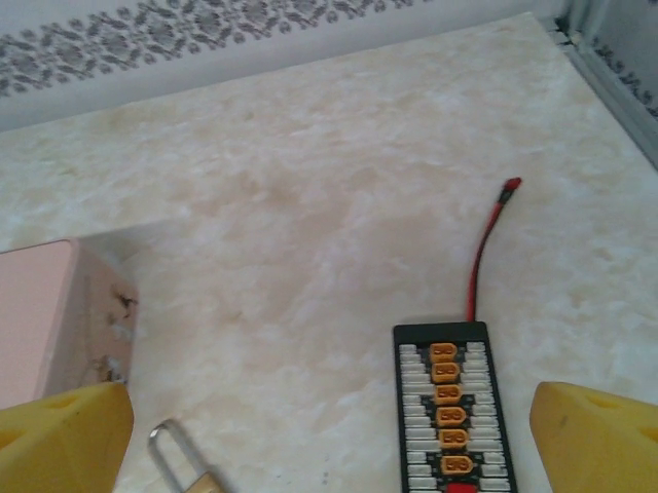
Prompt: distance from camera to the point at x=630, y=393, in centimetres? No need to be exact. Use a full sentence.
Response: From the viewpoint of this photo, the point at x=630, y=393 is 26 centimetres away.

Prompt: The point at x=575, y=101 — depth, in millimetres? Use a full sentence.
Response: The point at x=575, y=101 sits 413 millimetres from the camera.

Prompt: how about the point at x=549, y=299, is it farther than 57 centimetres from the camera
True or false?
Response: false

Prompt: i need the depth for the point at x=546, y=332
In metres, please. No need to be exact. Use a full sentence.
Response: The camera is separated from the point at x=546, y=332 by 0.29 metres.

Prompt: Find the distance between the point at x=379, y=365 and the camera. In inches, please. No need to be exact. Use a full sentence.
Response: The z-distance from the camera to the point at x=379, y=365 is 12 inches.

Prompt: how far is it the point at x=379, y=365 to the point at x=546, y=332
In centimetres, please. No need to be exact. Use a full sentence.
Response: Going straight from the point at x=379, y=365 to the point at x=546, y=332 covers 12 centimetres.

